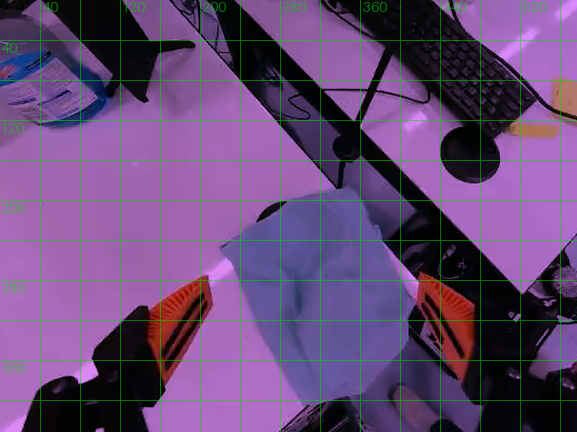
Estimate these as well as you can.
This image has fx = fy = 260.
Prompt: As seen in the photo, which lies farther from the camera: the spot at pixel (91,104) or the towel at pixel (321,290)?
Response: the spot at pixel (91,104)

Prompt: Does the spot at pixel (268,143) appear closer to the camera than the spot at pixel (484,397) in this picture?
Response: nope

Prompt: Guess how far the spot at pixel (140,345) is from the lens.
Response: 11.4 cm

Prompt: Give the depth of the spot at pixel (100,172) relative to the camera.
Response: 40.3 cm

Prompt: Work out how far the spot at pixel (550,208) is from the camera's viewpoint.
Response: 34.0 cm

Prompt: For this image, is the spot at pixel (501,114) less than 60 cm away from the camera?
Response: yep

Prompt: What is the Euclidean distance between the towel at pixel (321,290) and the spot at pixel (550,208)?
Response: 35.8 cm

